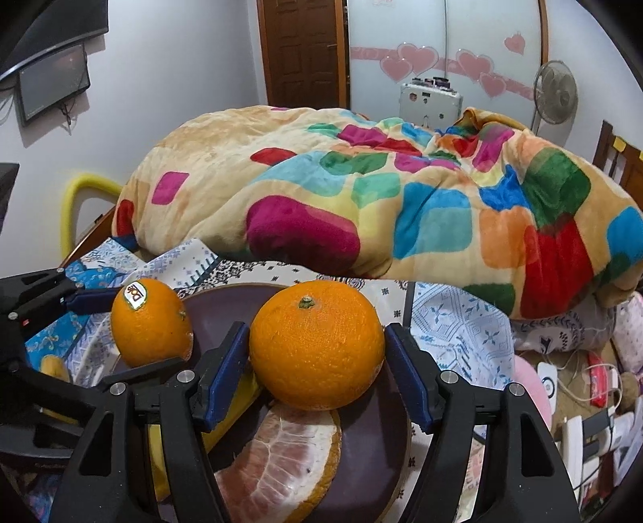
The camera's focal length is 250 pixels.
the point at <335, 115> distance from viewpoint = 28.2 in
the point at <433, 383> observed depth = 2.7 in
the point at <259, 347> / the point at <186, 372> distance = 1.4 in
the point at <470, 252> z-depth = 11.3 in
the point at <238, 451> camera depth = 4.0 in
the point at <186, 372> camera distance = 2.9 in
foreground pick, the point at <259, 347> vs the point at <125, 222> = the point at <259, 347>
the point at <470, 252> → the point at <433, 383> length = 11.2 in
